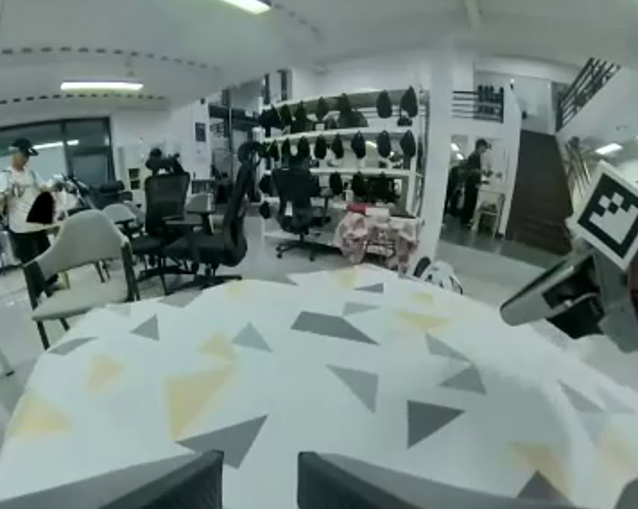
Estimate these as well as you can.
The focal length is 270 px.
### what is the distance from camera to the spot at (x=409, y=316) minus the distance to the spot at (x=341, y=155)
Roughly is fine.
around -104 in

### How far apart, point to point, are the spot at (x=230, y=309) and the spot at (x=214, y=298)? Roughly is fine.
around 2 in

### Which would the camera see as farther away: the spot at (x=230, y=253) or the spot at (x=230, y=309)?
the spot at (x=230, y=253)

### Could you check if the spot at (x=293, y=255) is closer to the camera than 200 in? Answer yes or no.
yes

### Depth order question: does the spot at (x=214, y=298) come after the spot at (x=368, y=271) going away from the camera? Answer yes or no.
no

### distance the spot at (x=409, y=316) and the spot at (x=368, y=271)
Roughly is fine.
around 8 in

